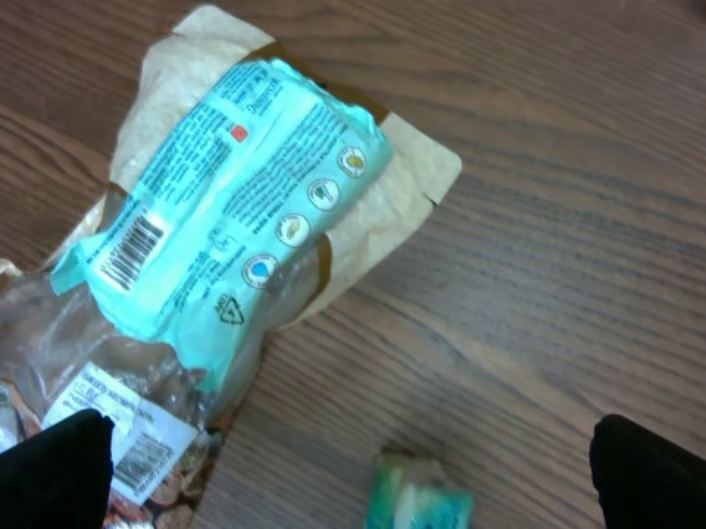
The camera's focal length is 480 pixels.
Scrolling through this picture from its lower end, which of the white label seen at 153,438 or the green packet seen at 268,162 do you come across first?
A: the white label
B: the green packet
A
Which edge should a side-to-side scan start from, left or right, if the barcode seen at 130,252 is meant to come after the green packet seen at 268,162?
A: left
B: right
B
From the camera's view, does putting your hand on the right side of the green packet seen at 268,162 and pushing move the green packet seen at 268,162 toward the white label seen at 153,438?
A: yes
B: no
A
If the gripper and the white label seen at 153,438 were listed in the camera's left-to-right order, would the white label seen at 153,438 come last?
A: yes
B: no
B
